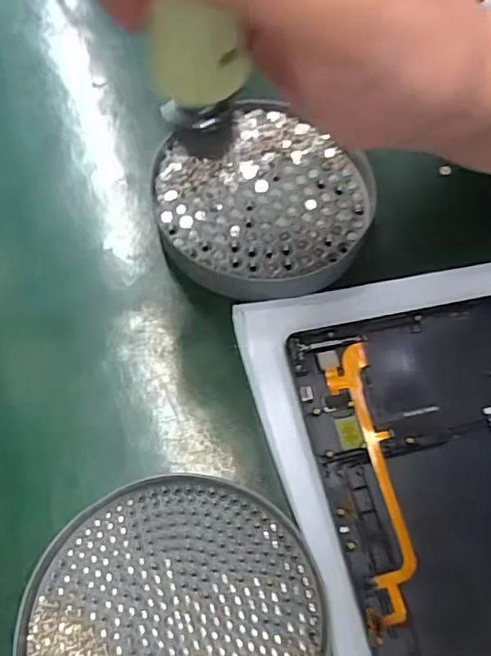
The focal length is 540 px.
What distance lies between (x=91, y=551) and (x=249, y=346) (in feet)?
0.375

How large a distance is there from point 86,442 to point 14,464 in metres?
0.031

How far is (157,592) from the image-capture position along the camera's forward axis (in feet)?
0.665

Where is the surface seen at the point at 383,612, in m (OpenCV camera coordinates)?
(0.057, 0.120, 0.205)

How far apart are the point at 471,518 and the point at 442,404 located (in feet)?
0.178

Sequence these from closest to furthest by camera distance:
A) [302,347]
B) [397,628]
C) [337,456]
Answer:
[397,628] < [337,456] < [302,347]

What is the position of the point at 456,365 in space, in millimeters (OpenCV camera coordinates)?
(106, 23, 263)

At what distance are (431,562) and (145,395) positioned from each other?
5.83 inches

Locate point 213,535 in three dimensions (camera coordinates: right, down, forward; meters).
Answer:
(-0.013, 0.090, 0.215)

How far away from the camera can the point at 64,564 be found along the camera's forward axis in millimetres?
209

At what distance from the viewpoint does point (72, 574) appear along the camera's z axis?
0.206 m

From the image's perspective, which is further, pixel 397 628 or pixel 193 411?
pixel 193 411

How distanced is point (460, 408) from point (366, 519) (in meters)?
0.072

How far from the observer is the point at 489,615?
0.206 meters

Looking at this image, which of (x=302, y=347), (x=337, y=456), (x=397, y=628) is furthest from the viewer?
(x=302, y=347)

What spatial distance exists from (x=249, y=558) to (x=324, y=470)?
51 millimetres

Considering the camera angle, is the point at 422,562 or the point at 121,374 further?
the point at 121,374

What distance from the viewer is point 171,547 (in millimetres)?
212

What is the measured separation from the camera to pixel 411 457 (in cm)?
23.7

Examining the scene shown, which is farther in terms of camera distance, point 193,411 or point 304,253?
point 304,253

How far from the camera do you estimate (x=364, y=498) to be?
22.9cm

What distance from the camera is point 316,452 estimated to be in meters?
0.237

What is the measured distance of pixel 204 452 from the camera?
0.239 meters
